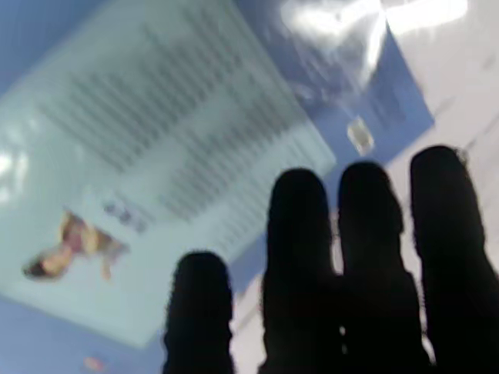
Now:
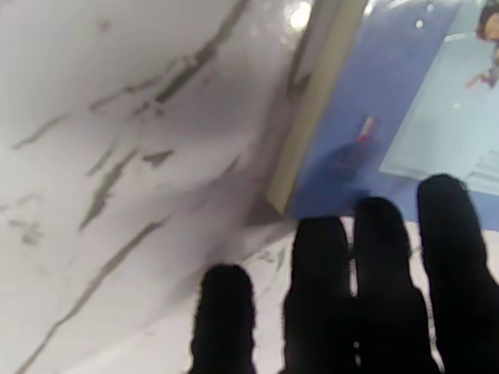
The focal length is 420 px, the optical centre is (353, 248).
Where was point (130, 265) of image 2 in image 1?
[245, 331]
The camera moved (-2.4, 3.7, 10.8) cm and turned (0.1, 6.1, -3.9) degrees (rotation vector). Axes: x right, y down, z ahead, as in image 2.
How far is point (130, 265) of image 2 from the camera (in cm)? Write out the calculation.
Same point in image 1: (245, 331)
Lens distortion: small
With the camera's turn undone = (245, 331) rotated by (-0.1, -6.1, 3.9) degrees = (190, 325)
Parallax in x = 190 - 130 = 60 px
Pixels from centre = 190 - 353 = -163 px
Depth = (focal length * move right - pixels from centre * move ahead) / parallax = (420 * (-2.4) - (-163) * 10.8) / 60 = (-1008 - (-1760.4)) / 60 = 752.4 / 60 = 12.5 cm
